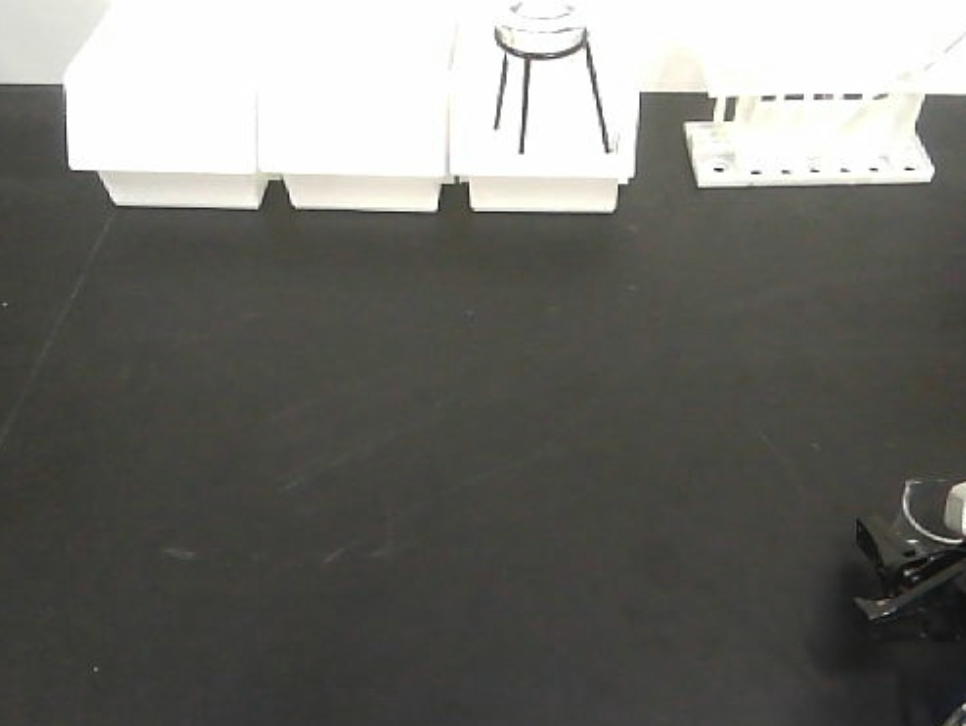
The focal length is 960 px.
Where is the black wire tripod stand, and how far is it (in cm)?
(603, 130), 92.2 cm
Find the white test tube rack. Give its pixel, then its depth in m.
(751, 139), 0.880 m
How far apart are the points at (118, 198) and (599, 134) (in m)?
0.444
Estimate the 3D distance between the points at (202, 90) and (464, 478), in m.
0.582
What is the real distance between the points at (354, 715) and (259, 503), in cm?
17.4
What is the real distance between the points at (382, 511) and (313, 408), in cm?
11.1
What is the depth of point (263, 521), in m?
0.639
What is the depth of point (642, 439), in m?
0.689
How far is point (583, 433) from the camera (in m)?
0.700
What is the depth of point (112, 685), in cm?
56.7
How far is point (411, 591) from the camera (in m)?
0.607
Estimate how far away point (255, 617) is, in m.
0.597
